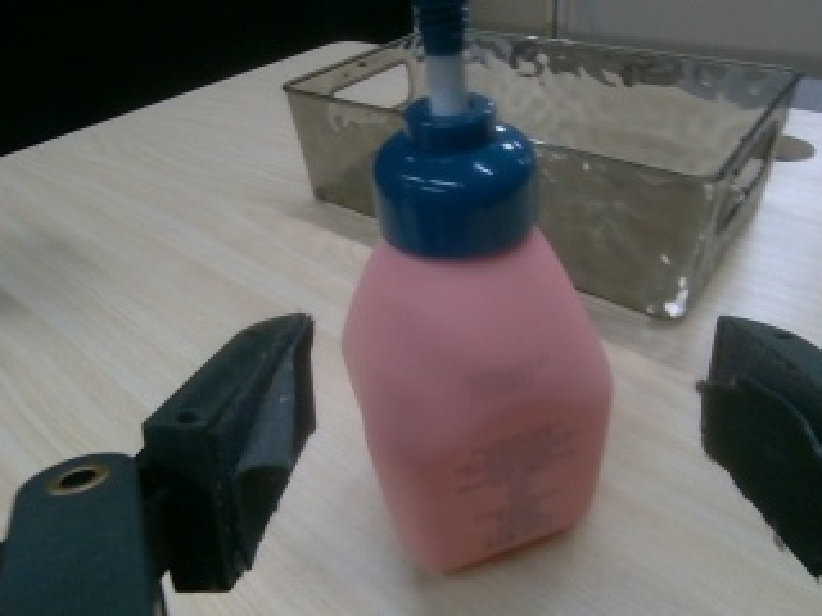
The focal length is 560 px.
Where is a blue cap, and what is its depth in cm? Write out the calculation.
Position in the image: (455, 165)
Opposite edges: (376, 177), (535, 177)
Apparent size = 535 - 376 = 159 px
Actual size ≈ 3.5 cm
Distance = focal length * actual size / apparent size = 560 * 3.5 / 159 = 12.3 cm
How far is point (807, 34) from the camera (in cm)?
133.3
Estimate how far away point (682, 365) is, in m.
0.249
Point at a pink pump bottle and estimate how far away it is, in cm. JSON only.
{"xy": [473, 355], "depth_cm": 12.8}
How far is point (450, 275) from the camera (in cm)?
12.4
